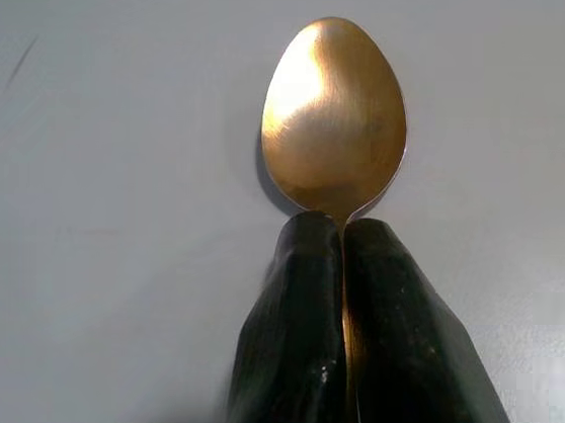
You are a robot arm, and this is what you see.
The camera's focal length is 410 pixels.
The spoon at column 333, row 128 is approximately 0.043 m in width.
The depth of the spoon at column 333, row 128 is 0.113 m.
